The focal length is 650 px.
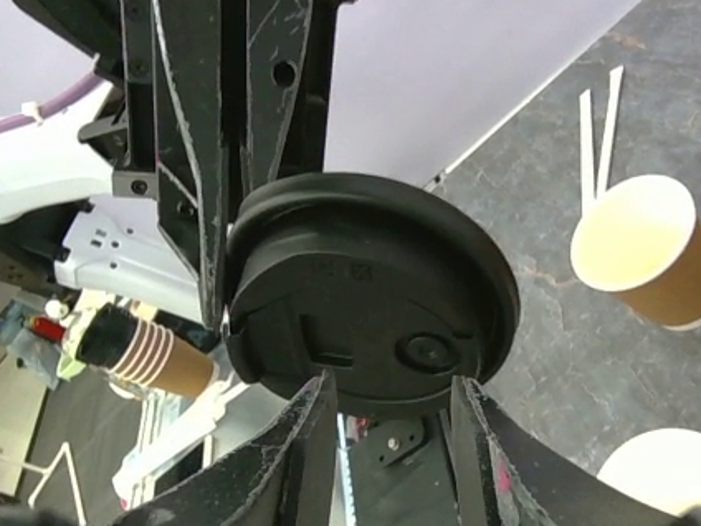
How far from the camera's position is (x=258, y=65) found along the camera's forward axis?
210 mm

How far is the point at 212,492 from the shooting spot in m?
0.083

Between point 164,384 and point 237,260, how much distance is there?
0.800 m

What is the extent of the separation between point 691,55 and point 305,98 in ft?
1.638

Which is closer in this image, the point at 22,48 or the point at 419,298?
the point at 419,298

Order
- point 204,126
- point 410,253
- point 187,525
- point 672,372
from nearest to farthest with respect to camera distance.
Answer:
point 187,525
point 410,253
point 204,126
point 672,372

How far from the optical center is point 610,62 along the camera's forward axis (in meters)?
0.669

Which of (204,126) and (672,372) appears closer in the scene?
(204,126)

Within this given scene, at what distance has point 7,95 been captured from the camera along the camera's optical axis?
770 mm

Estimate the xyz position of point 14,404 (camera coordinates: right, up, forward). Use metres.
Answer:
(-2.352, -0.997, 4.650)

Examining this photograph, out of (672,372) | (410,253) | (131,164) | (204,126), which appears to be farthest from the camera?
(672,372)

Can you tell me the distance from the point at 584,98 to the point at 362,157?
0.305 m

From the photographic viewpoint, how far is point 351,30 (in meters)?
0.756

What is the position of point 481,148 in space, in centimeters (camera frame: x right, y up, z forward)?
(15.7, 13.6, 77.0)

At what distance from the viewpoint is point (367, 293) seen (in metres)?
0.165

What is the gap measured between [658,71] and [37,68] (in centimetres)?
65.5

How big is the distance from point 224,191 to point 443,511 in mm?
427

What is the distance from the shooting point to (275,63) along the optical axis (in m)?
0.212

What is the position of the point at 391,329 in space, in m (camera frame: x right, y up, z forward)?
(0.011, -0.018, 0.172)

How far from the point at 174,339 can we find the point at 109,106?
1.994ft

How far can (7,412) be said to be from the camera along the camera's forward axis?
15.351 ft

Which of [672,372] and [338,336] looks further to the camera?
[672,372]

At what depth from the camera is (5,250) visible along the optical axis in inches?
20.30
